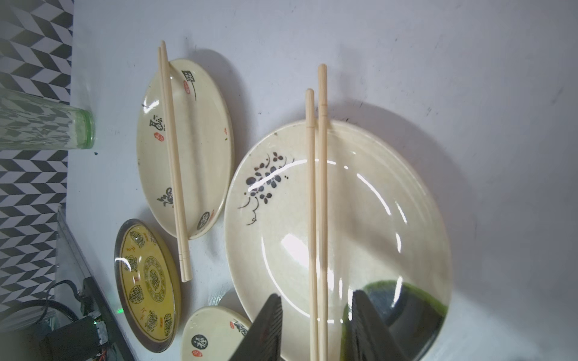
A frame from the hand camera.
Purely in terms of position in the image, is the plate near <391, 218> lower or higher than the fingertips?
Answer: The plate near <391, 218> is higher in the image.
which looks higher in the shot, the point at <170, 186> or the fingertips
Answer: In the shot, the point at <170, 186> appears higher than the fingertips.
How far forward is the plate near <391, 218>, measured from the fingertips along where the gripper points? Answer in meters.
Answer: Roughly 0.030 m.
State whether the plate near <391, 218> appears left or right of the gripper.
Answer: Right, I think.
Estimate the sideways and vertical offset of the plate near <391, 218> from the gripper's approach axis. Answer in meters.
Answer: Shift 0.046 m to the right and 0.025 m up.
